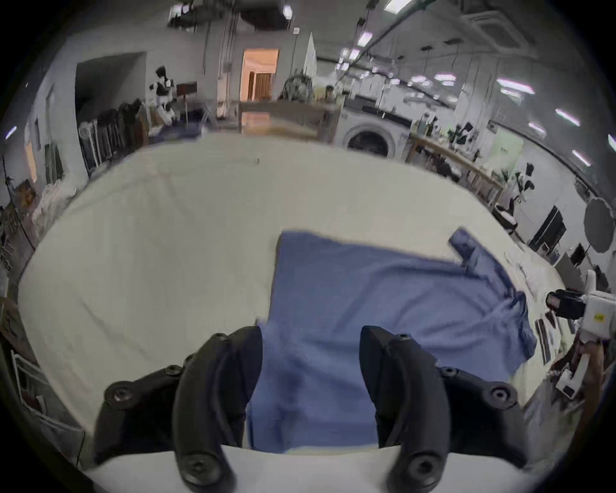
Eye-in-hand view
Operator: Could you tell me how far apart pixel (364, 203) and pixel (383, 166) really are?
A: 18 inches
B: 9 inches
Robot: A: 18 inches
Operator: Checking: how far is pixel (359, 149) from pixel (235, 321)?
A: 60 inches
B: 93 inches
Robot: A: 60 inches
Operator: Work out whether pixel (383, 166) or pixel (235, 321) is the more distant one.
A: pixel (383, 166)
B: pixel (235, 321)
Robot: A: pixel (383, 166)
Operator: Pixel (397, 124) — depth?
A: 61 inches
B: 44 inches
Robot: B: 44 inches
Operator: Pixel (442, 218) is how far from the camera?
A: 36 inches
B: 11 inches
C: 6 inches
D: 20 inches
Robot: D: 20 inches
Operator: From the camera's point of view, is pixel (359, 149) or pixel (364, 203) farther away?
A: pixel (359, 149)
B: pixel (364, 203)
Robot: A: pixel (359, 149)
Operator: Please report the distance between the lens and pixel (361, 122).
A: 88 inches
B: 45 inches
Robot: B: 45 inches
